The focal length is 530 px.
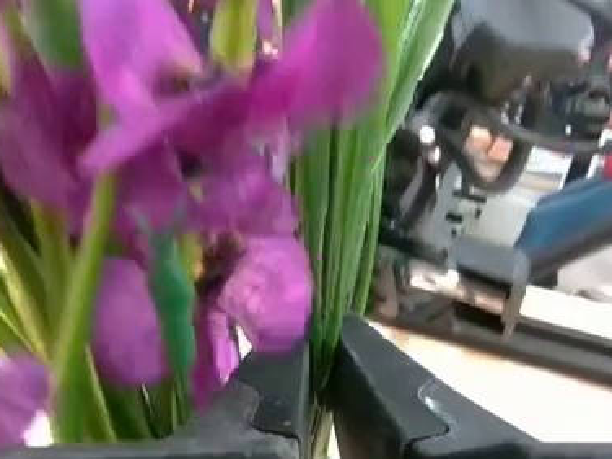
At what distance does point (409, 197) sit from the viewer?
271mm

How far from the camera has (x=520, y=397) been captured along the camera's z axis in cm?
47.1

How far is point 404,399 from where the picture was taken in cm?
6.8

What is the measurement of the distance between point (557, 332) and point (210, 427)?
564mm

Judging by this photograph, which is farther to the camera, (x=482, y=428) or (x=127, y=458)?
(x=482, y=428)

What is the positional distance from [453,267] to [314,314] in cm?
16.4

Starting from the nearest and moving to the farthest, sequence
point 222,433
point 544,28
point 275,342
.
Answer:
point 222,433 → point 275,342 → point 544,28

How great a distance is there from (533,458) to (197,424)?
0.04m

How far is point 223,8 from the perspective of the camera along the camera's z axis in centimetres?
8.7

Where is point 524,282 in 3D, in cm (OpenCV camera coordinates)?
(9.4, 2.3, 23.4)

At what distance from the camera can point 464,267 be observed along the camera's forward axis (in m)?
0.24

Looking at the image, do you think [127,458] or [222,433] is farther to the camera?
[222,433]

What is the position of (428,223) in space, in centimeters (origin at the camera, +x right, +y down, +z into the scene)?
(6.0, -0.3, 26.6)

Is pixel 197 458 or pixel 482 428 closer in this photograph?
pixel 197 458

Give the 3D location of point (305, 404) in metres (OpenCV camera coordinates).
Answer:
(0.000, 0.024, 0.071)

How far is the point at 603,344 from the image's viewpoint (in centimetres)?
53.6

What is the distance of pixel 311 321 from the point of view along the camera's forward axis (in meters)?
0.09

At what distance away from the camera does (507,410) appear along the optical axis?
451 millimetres

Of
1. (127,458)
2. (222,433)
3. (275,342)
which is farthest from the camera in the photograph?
(275,342)

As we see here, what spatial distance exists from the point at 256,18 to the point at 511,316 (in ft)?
0.67

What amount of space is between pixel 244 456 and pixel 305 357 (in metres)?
0.05

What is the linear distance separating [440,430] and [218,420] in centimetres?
2.6

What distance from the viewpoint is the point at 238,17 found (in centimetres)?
8.7
